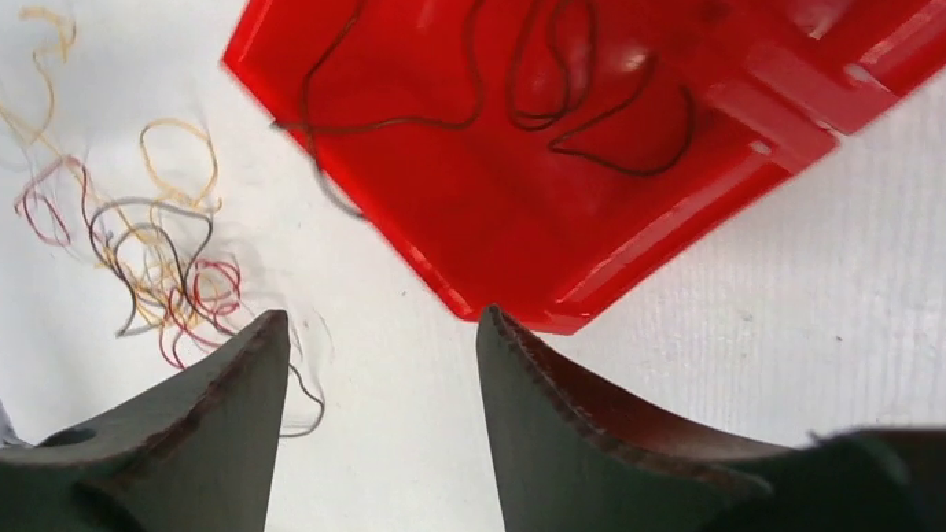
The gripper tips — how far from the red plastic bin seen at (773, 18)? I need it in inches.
4.9

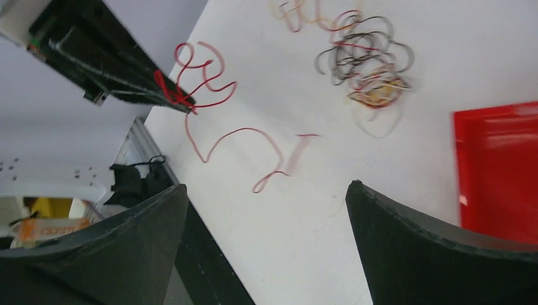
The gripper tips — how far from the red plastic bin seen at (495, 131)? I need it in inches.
11.8

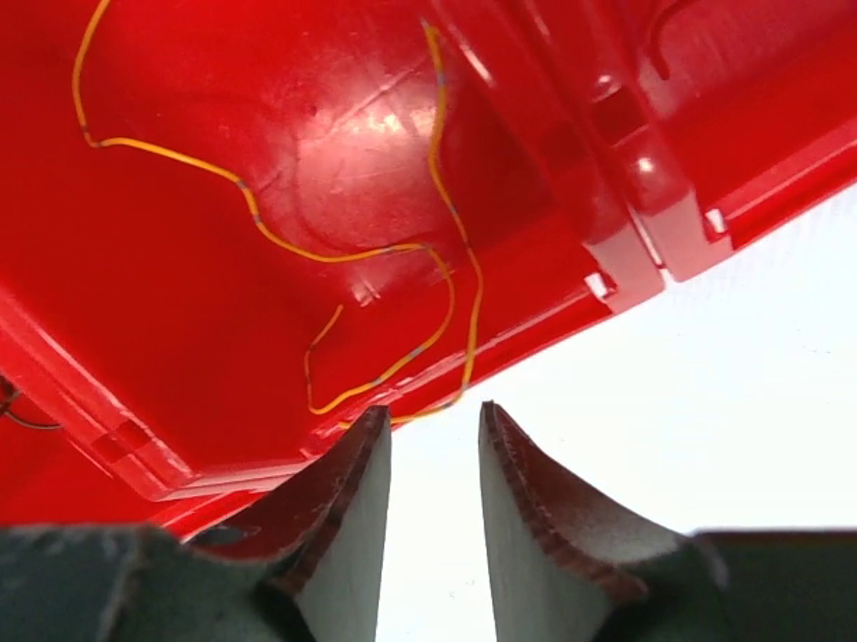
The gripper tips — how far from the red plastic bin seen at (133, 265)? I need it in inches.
3.4

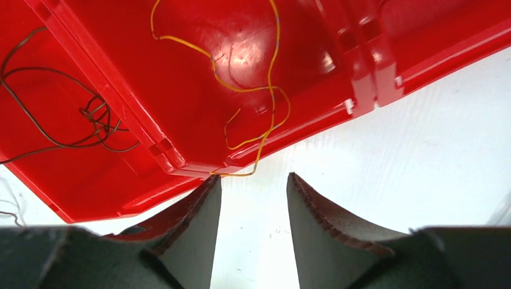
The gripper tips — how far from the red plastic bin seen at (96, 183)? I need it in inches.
6.4

